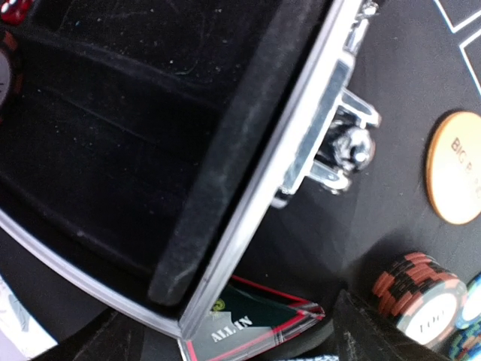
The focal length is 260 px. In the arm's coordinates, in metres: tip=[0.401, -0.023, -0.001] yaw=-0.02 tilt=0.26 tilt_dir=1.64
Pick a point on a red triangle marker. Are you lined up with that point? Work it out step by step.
Red triangle marker: at (255, 327)
Where the gripper would land: (239, 306)
Offset right in the picture ~ 0.006 m
Offset up in the picture ~ 0.004 m
Picture right, in the arm's axes = (cos(yaw), sin(yaw)) = (cos(-0.02), sin(-0.02)) = (1.000, -0.020)
Picture up, in the arm's axes = (-sin(yaw), cos(yaw)) = (0.020, 1.000)
Move = offset right * picture right + offset up * picture up = 0.006 * (1.000, -0.020) + 0.004 * (0.020, 1.000) = (0.006, 0.004) m
Target = tip + move = (0.401, -0.023) + (0.006, 0.004) = (0.407, -0.019) m
Length of the move = sqrt(0.006**2 + 0.004**2) = 0.007 m
Lined up (within 0.02 m)? 0.007 < 0.02, so yes
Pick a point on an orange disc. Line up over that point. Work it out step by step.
Orange disc: at (456, 169)
Where the gripper would land: (239, 306)
Offset right in the picture ~ 0.089 m
Offset up in the picture ~ 0.057 m
Picture right, in the arm's axes = (cos(yaw), sin(yaw)) = (cos(-0.02), sin(-0.02)) = (1.000, -0.020)
Picture up, in the arm's axes = (-sin(yaw), cos(yaw)) = (0.020, 1.000)
Move = offset right * picture right + offset up * picture up = 0.089 * (1.000, -0.020) + 0.057 * (0.020, 1.000) = (0.090, 0.055) m
Target = tip + move = (0.401, -0.023) + (0.090, 0.055) = (0.491, 0.032) m
Length of the move = sqrt(0.090**2 + 0.055**2) = 0.105 m
Lined up before moving (within 0.02 m)? 0.105 >= 0.02, so no
